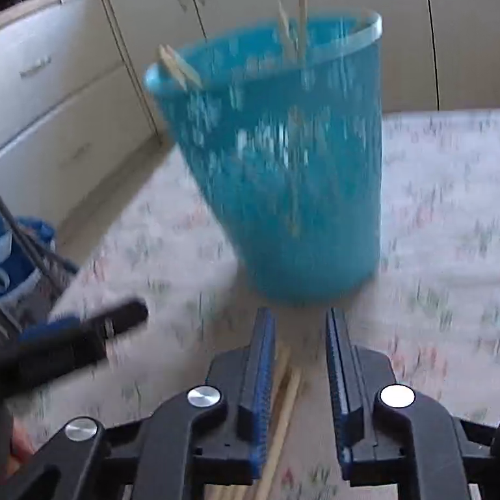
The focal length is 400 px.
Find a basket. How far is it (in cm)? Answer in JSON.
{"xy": [278, 141], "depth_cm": 17.7}
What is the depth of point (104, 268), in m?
0.328
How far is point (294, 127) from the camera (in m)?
0.174
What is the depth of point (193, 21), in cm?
119.7
